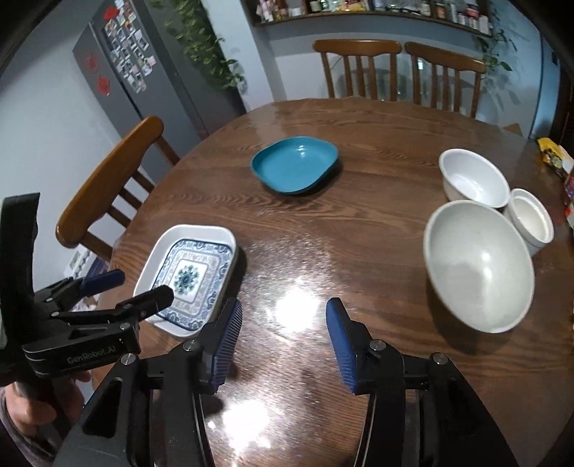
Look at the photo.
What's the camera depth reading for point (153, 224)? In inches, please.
14.3 inches
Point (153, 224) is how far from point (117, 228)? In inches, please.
54.2 inches
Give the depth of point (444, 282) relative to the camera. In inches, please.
7.3 inches
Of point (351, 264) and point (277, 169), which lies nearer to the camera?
point (351, 264)
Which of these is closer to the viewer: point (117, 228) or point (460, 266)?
point (460, 266)
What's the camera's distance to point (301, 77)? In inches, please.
42.1 inches
